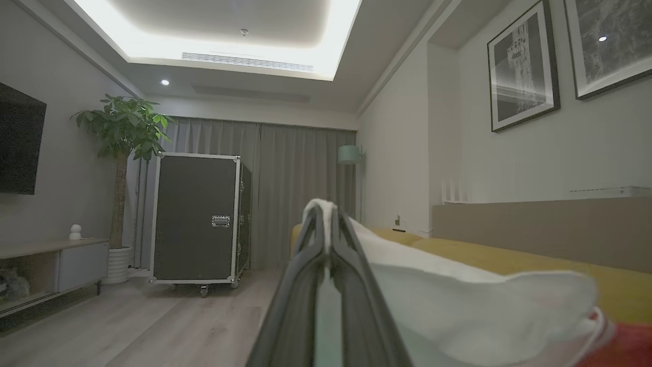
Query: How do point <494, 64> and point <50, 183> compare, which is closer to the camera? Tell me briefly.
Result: Point <494, 64> is nearer the lens.
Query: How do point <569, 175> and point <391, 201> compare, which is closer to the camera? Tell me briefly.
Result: Point <569, 175> is nearer the lens.
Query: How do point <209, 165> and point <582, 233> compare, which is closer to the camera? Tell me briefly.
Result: Point <582, 233> is nearer the lens.
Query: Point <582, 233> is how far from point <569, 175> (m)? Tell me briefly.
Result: roughly 0.43 metres
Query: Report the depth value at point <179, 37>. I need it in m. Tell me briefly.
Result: Point <179, 37> sits about 2.44 metres away.
